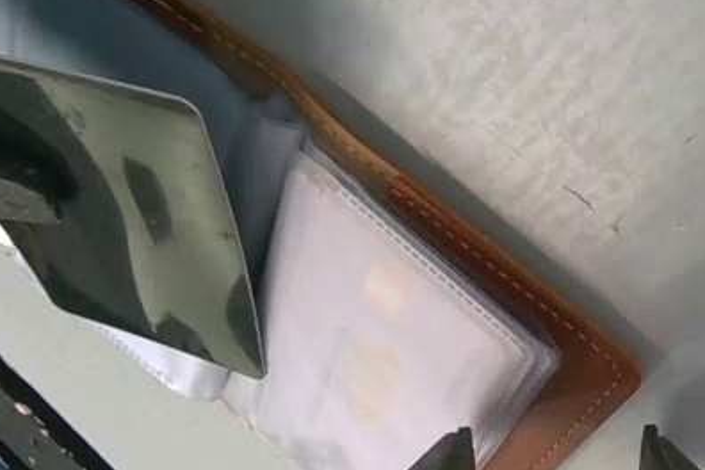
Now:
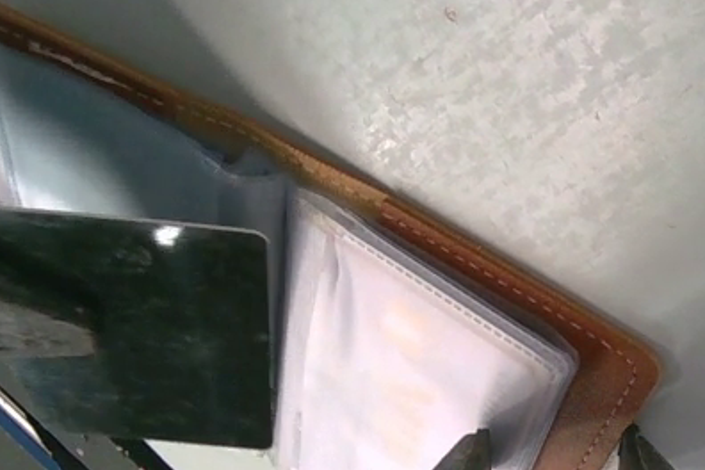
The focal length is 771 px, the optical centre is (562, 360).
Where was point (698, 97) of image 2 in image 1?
[432, 6]
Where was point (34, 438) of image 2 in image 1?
out of view
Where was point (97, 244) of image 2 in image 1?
moved
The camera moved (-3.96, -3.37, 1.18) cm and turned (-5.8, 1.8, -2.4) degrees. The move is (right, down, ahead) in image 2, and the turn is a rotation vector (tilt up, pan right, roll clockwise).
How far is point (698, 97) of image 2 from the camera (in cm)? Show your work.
Same point in image 1: (432, 6)
Lens distortion: small
With the camera's turn undone = (432, 6) rotated by (5.8, -1.8, 2.4) degrees = (417, -102)
Shift in x = 417 - 698 = -281 px
Pixels from centre = 417 - 562 = -145 px
Depth = (focal length * move right - pixels from centre * move ahead) / shift = (771 * (-3.96) - (-145) * 1.18) / (-281) = (-3053.16 - (-171.1)) / (-281) = -2882.06 / (-281) = 10.3 cm
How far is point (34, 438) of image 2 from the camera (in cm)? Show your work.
Same point in image 1: out of view, so can't triangulate
Estimated depth ≈ 28.9 cm
